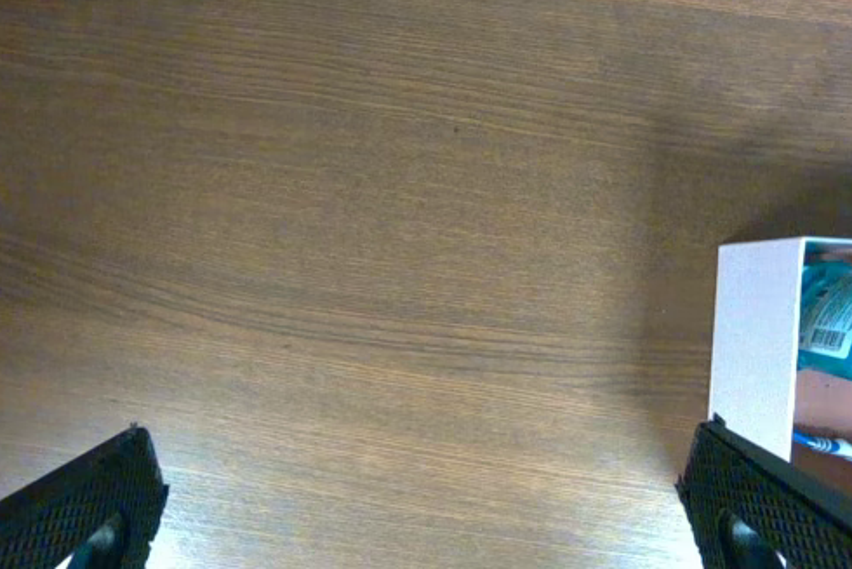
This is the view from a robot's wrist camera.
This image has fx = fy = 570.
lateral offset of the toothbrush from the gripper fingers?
Right: 27.1 centimeters.
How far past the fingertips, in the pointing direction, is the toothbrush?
21.2 centimeters.
